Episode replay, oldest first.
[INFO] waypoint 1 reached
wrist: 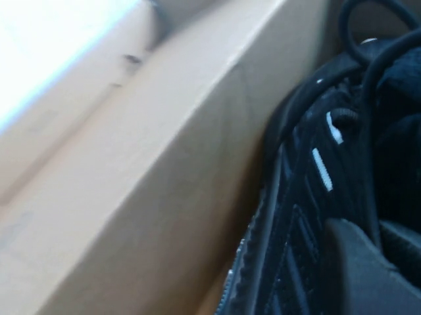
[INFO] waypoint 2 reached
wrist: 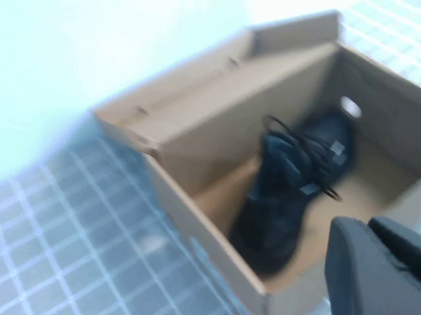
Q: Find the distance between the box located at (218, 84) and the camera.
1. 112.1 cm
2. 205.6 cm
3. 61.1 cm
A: 3. 61.1 cm
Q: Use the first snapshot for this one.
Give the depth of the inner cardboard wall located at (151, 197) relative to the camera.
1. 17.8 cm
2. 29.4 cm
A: 1. 17.8 cm
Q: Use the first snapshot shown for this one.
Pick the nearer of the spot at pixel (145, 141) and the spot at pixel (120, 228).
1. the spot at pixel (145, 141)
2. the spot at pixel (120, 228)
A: 2. the spot at pixel (120, 228)
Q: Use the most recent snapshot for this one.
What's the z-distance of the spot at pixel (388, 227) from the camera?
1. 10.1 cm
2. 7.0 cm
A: 1. 10.1 cm
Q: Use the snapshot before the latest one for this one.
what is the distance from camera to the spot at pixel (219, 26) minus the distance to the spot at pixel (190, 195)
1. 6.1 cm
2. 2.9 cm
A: 1. 6.1 cm
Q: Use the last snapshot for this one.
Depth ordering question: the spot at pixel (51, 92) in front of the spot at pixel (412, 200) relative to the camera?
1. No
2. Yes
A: 1. No
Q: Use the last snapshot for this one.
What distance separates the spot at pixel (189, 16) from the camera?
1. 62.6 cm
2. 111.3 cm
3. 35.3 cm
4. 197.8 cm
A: 1. 62.6 cm
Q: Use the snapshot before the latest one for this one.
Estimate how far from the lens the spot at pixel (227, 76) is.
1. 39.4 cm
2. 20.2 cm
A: 2. 20.2 cm
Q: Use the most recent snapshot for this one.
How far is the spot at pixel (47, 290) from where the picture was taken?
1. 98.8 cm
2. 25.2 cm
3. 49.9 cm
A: 3. 49.9 cm
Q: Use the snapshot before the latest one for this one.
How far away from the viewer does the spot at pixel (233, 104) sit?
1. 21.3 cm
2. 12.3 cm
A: 1. 21.3 cm
